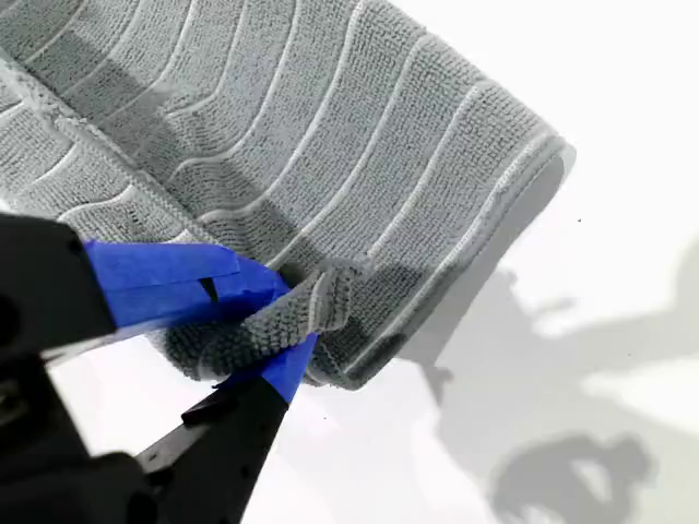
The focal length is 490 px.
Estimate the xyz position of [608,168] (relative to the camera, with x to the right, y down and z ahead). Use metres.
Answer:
(0.079, -0.029, 0.153)

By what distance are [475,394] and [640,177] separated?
0.306 feet

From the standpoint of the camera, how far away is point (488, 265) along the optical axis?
0.17 m

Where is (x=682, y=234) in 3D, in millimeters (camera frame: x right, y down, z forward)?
(97, -8, 146)

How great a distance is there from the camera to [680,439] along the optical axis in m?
0.15

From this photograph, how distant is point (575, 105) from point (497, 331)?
0.08 meters

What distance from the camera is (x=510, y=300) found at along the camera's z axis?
0.568 ft

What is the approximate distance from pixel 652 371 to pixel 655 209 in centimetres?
5.1

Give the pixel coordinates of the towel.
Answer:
(327,131)

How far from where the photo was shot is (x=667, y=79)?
0.15m

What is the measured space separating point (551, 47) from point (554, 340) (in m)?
0.10

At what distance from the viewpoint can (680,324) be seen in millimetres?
149

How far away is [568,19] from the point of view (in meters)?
0.15

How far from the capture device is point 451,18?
6.67 inches

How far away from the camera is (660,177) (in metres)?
0.15
